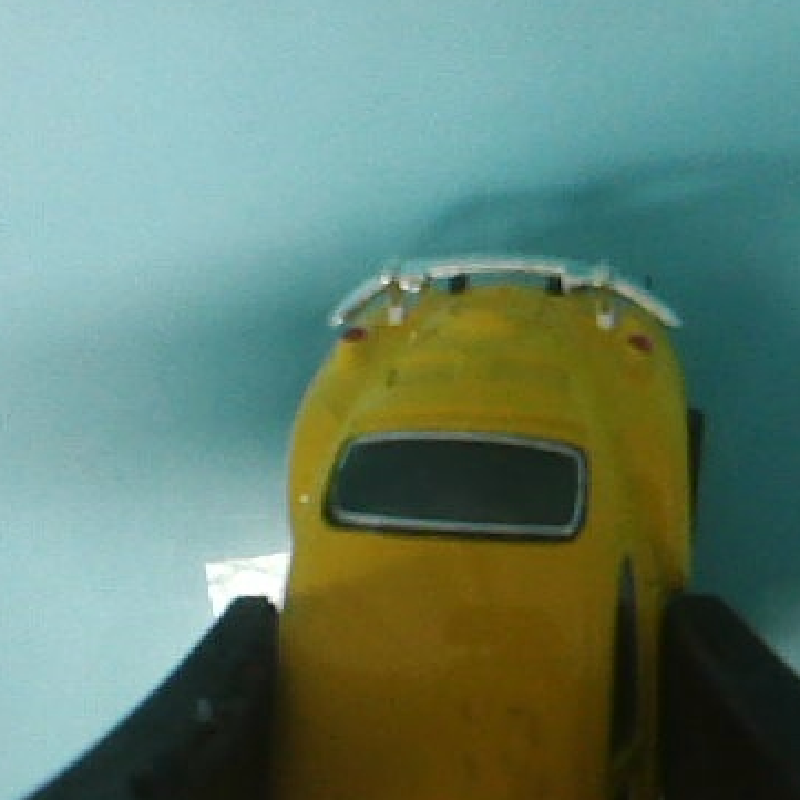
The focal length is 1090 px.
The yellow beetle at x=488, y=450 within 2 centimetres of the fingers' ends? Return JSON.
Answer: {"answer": false}
